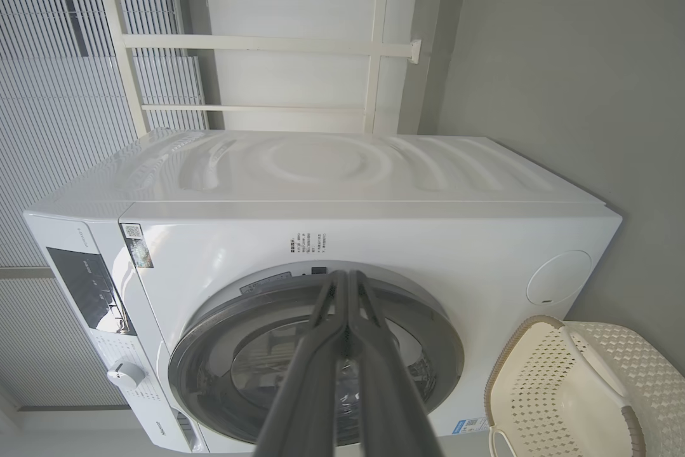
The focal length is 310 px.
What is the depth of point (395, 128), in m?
1.333
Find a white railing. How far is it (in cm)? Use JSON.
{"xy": [374, 48], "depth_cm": 110.9}
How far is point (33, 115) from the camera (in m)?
1.196
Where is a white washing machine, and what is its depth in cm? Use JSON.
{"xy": [193, 237], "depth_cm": 39.8}
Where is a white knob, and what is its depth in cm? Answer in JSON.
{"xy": [126, 375], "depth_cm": 52.5}
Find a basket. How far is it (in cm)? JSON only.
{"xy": [560, 412], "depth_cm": 58.0}
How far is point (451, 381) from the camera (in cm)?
53.9
